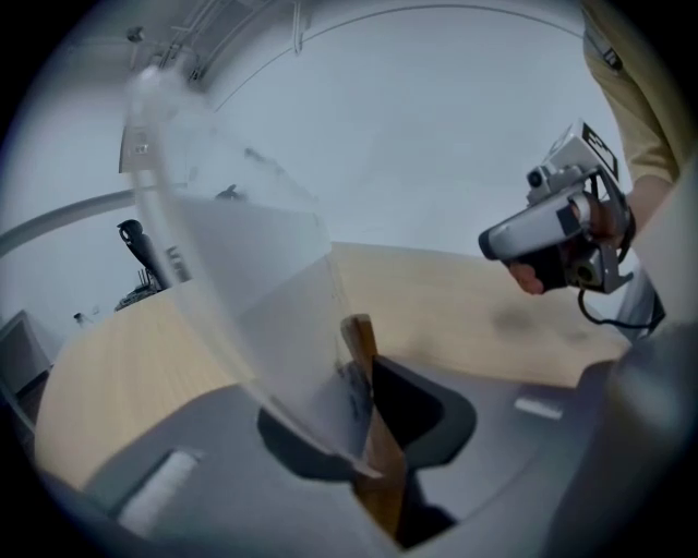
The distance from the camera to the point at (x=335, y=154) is 0.654 m.
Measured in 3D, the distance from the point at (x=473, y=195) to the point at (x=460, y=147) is 0.189 m.
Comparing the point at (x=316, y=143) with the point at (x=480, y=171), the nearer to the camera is the point at (x=480, y=171).
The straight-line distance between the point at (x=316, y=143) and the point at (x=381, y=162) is 0.355 m.
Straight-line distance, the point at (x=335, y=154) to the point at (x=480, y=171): 0.612 m.
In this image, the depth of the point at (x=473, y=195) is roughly 0.494 m.
